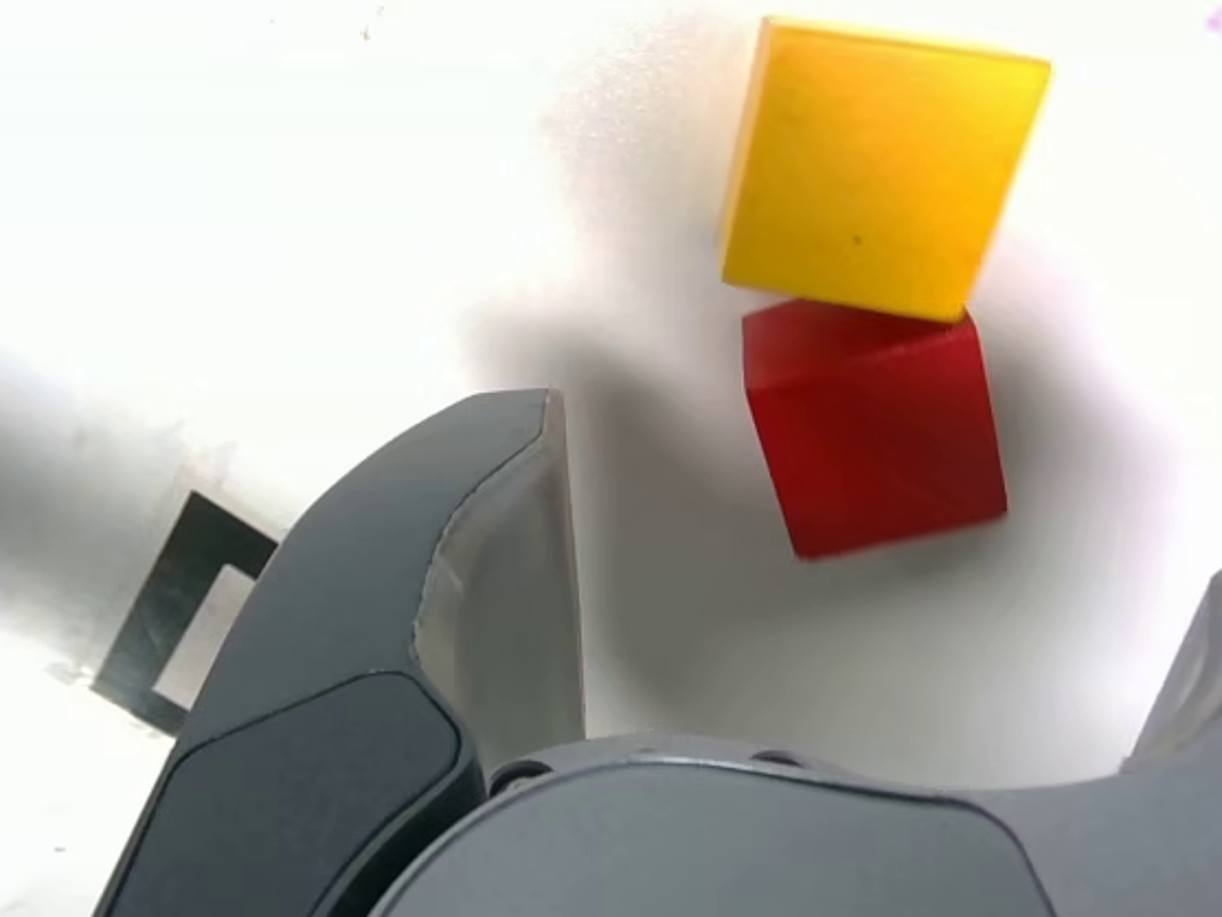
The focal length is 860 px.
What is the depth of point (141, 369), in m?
0.221
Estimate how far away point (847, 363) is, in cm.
15.2
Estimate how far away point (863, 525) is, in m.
0.167
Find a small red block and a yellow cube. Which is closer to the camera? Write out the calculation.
Small red block: at (869, 404), depth ≈ 15.5 cm
Yellow cube: at (878, 148), depth ≈ 12.9 cm
Compare the depths: 12.9 < 15.5
Closer to the camera: yellow cube
